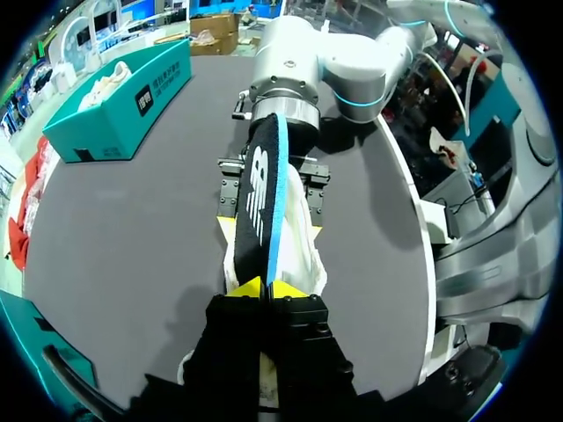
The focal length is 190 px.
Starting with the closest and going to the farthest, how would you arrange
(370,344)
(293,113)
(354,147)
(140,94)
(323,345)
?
(323,345)
(293,113)
(370,344)
(140,94)
(354,147)

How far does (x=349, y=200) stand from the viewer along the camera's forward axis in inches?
12.15

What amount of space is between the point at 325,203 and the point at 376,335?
0.236 metres

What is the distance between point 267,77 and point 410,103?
3.089m

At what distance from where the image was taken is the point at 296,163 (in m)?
0.204

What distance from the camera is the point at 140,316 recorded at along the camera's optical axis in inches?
6.85

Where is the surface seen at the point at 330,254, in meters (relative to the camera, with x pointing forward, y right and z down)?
(0.260, 0.081, 0.065)

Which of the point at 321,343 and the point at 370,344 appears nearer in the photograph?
the point at 321,343

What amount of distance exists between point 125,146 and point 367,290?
48.3 centimetres

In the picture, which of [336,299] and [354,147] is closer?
[336,299]

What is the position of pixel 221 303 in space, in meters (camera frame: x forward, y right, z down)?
(0.082, -0.027, 0.047)

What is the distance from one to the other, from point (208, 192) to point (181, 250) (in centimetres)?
9.7

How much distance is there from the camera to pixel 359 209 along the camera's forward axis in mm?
304

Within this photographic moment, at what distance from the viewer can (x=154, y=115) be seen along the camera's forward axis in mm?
314

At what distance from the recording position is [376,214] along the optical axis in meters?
0.308

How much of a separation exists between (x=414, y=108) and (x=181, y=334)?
3838 millimetres

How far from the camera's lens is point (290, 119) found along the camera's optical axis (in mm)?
139

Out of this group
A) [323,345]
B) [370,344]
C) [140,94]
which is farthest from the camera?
[140,94]

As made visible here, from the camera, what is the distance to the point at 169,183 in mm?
268

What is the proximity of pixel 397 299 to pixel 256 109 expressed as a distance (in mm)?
344

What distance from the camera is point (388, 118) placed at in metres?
1.794

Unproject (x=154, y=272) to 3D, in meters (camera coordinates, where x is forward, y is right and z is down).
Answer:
(0.207, -0.166, 0.085)
